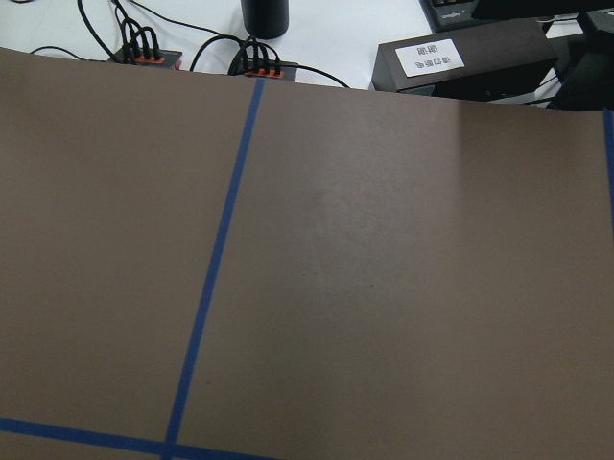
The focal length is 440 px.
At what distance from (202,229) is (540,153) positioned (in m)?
0.376

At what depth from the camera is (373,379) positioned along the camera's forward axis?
397mm

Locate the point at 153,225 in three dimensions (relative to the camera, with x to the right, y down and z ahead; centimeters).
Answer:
(-15.7, -0.3, 45.3)

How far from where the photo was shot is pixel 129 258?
1.441ft

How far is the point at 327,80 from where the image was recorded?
650 millimetres

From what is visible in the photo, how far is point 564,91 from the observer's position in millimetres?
598

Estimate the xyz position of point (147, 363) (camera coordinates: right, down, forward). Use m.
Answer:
(-0.145, 0.123, 0.401)

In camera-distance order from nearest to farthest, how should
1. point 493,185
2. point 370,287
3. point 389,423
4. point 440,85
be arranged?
point 389,423 → point 370,287 → point 493,185 → point 440,85

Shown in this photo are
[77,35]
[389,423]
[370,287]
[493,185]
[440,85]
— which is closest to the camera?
[389,423]

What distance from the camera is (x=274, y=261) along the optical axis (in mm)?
440

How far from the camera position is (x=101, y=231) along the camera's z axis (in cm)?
45.0

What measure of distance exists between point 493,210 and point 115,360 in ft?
1.309

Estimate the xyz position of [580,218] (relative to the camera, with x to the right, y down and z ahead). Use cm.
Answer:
(28.5, -1.1, 45.9)

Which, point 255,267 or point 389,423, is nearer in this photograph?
point 389,423

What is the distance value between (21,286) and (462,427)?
430 mm

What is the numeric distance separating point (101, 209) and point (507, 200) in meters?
0.426

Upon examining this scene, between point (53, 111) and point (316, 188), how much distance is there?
0.316 m

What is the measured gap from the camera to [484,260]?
44.1cm

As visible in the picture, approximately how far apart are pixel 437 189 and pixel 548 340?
180 mm

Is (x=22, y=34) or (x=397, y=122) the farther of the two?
(x=22, y=34)

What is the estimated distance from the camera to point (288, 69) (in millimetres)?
626

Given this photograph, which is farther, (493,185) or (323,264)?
(493,185)

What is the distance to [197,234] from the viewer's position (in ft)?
1.476
